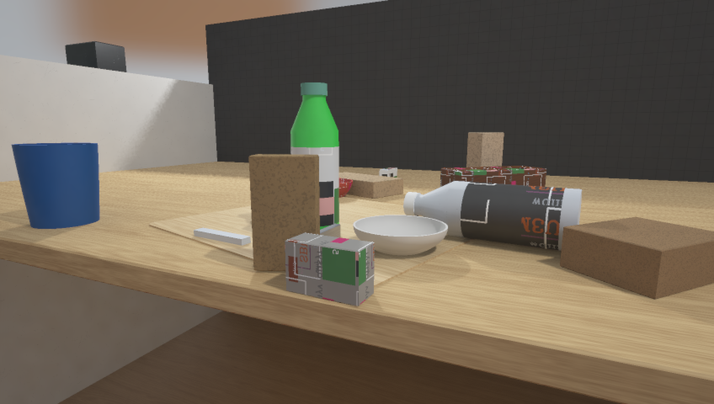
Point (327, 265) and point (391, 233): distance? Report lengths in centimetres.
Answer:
18.0
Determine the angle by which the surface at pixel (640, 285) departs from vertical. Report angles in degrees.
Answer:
0
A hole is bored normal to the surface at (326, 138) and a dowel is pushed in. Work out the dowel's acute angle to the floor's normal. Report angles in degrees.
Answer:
90
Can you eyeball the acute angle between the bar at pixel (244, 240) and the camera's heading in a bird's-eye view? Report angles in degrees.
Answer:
59
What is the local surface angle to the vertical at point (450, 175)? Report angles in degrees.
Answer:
0
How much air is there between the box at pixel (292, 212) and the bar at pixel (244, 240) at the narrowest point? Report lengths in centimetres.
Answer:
6.7
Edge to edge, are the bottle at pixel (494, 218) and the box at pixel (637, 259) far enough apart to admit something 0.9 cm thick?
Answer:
No
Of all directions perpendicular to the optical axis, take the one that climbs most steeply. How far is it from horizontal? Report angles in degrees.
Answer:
80
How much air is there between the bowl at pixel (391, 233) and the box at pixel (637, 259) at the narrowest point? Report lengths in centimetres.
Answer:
10.5
